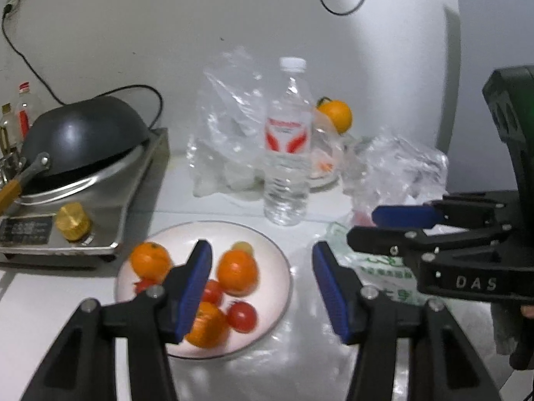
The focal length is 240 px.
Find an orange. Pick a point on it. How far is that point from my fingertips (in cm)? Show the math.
Where the fingertips would meet: pixel (258, 249), depth ≈ 13.1 cm
Orange: pixel (237, 271), depth ≈ 20.2 cm
Forward = object depth − fingertip depth = 20.2 − 13.1 = 7.1 cm
Right of the fingertips ≈ -2.0 cm
Down from the fingertips ≈ 4.1 cm
Straight-line distance = √(forward² + right² + down²) = √(7.1² + (-2.0)² + 4.1²) = 8.4 cm
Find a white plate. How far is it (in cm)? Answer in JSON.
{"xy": [269, 299], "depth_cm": 21.1}
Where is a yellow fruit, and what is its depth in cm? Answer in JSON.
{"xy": [337, 111], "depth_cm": 52.5}
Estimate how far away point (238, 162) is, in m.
0.347
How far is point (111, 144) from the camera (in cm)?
33.2
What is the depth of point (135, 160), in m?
0.344
